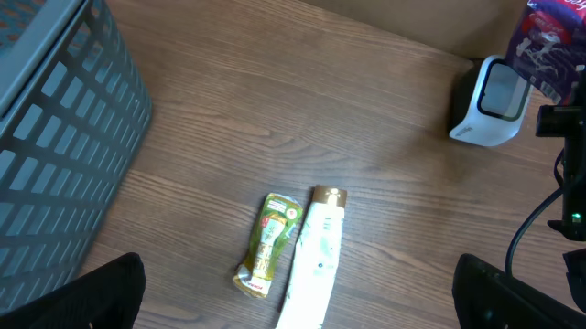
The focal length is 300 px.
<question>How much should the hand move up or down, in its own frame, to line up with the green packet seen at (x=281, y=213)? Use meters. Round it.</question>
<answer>Down by 0.16 meters</answer>
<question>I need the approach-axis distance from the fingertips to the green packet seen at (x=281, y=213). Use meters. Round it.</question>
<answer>0.26 meters</answer>
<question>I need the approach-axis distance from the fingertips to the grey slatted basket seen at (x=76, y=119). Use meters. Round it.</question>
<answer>0.18 meters</answer>
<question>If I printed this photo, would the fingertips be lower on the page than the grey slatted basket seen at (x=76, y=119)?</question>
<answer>Yes</answer>
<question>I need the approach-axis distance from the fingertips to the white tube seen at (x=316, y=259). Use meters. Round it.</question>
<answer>0.24 meters</answer>
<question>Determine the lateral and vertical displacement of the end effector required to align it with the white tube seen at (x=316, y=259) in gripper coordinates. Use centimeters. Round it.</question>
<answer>Right by 3 centimeters, then down by 22 centimeters</answer>
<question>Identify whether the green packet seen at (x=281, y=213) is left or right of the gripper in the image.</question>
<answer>Left</answer>
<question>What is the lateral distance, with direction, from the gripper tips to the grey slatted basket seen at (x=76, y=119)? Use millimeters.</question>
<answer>Left by 191 millimeters</answer>
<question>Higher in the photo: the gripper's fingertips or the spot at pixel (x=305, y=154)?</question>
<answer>The spot at pixel (x=305, y=154)</answer>
